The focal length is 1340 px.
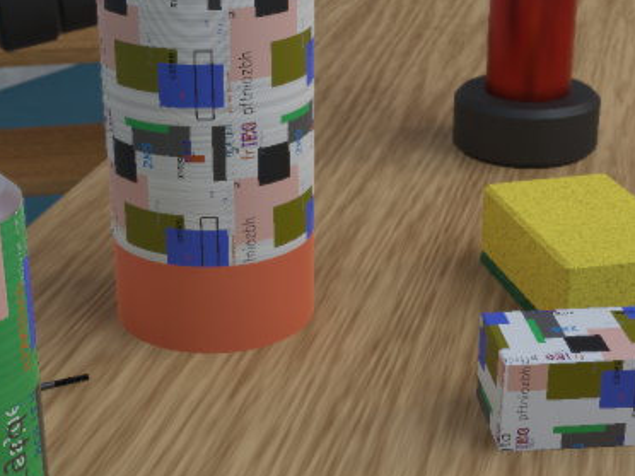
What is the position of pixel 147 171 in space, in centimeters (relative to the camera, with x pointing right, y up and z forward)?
(-6.8, 2.7, 53.7)

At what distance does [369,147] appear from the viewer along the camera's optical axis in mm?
802

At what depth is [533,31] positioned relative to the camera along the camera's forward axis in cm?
74.9

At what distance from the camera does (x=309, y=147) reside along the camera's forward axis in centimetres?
56.0

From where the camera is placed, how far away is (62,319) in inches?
23.28

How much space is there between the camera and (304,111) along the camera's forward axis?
0.548 m

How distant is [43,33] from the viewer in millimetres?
740

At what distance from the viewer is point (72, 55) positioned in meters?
1.418

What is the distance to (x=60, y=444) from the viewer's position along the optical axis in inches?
19.53

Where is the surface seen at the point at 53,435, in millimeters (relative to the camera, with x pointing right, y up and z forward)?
(-99, -75, 502)
